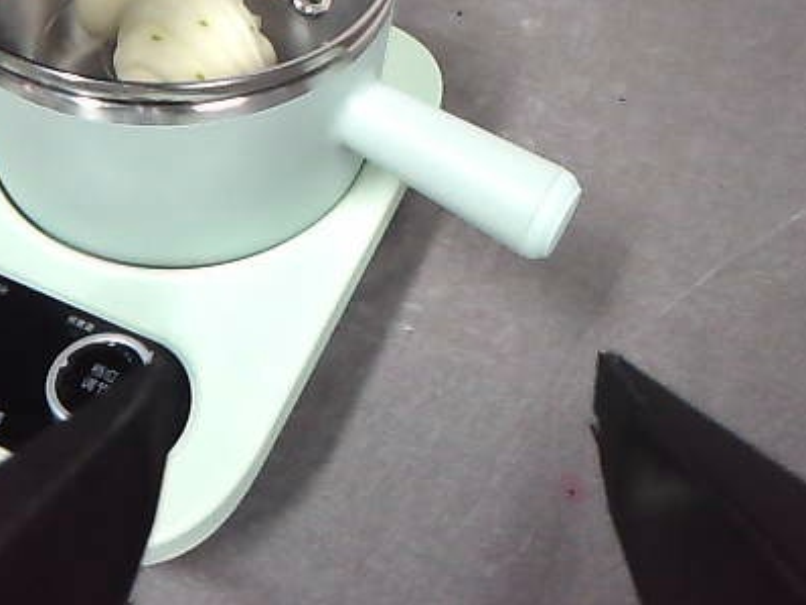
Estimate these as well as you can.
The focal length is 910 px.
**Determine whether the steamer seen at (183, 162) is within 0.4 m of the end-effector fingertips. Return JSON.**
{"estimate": true}

